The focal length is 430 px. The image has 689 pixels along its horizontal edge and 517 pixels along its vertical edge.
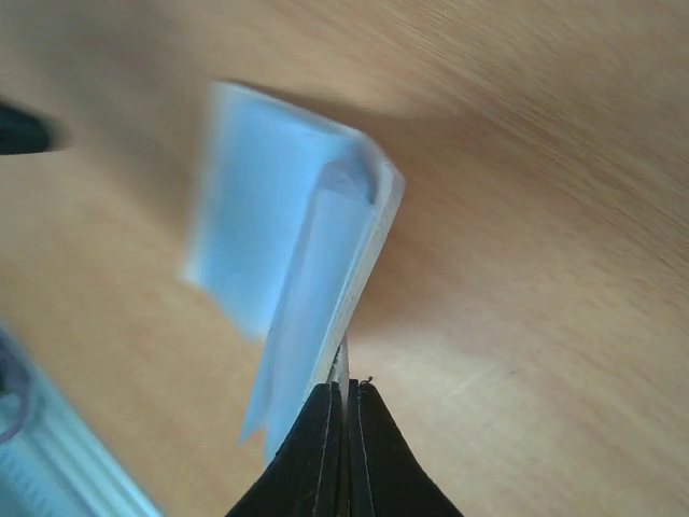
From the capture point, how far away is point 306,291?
0.624ft

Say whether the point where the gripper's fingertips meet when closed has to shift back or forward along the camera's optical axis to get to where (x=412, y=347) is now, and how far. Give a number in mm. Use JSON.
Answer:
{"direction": "forward", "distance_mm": 83}

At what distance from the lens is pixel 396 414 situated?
18.8cm

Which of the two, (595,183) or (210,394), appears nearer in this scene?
(595,183)

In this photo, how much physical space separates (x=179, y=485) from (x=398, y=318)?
0.197 metres

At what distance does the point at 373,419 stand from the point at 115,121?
0.227m

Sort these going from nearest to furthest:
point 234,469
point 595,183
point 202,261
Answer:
1. point 595,183
2. point 202,261
3. point 234,469

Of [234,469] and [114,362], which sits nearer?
[234,469]

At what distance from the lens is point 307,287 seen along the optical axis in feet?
0.623

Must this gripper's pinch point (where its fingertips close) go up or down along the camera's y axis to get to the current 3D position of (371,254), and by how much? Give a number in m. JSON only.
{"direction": "up", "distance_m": 0.034}

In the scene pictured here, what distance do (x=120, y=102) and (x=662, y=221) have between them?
250mm

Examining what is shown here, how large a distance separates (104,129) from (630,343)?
0.879 ft

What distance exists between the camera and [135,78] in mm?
218

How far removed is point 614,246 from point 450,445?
10.3 cm

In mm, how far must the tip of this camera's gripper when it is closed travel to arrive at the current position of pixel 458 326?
86

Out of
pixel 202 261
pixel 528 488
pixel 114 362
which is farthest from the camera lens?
pixel 114 362

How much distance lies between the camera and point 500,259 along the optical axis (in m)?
0.156

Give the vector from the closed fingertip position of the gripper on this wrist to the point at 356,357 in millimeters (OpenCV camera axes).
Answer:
(6, 12, 96)

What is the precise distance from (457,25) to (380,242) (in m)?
0.084

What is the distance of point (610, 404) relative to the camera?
0.149 metres

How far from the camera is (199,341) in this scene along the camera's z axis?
0.234 meters

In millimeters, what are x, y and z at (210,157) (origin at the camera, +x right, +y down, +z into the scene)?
(-64, -48, 206)

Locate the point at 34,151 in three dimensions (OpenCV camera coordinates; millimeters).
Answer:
(-123, -42, 168)

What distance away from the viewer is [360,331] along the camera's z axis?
0.188 m

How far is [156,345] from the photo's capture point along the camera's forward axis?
25.1 centimetres

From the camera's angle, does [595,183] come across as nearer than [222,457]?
Yes

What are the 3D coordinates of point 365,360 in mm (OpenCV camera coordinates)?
(11, 47, 189)
